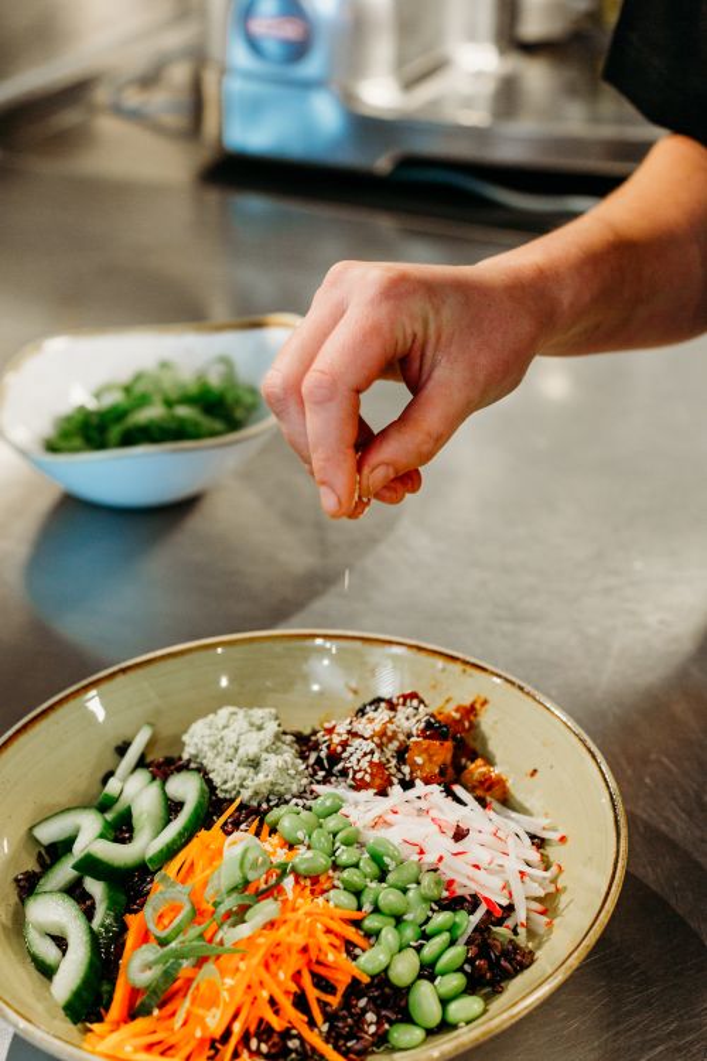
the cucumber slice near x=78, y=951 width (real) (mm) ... 24
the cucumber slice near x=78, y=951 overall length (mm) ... 44
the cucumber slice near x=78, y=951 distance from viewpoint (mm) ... 660
